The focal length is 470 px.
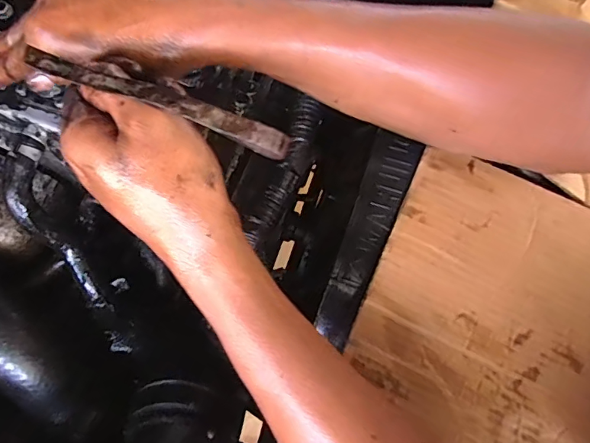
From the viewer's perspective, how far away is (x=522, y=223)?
363 mm

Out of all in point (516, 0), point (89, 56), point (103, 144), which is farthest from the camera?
point (516, 0)

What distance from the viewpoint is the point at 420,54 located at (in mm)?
308

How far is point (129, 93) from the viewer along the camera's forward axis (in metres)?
0.225

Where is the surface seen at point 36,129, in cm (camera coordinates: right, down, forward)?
(-20.2, -7.2, 33.9)

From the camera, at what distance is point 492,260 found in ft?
1.170

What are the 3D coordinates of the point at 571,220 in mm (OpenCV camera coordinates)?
(188, -1, 368)

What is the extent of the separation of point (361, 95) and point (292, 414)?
199mm

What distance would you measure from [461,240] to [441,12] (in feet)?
0.499

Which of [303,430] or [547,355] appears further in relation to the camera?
[547,355]

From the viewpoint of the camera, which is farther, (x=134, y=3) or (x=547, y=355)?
(x=547, y=355)

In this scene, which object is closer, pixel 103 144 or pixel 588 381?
pixel 103 144

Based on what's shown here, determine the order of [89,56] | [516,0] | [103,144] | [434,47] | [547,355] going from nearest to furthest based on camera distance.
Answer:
[103,144] < [89,56] < [434,47] < [547,355] < [516,0]

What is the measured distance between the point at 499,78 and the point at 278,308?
0.193 metres

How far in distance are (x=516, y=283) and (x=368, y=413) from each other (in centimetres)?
16.0

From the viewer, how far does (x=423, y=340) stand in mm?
338

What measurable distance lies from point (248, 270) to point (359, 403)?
0.089 m

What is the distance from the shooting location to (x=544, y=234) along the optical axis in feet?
1.192

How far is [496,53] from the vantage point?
0.305 m

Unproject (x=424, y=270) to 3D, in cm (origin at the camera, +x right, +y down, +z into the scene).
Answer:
(8.5, 3.3, 34.6)

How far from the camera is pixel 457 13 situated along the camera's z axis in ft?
1.014

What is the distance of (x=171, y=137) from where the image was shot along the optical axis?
0.226 metres

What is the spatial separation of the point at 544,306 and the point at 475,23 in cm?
19.3
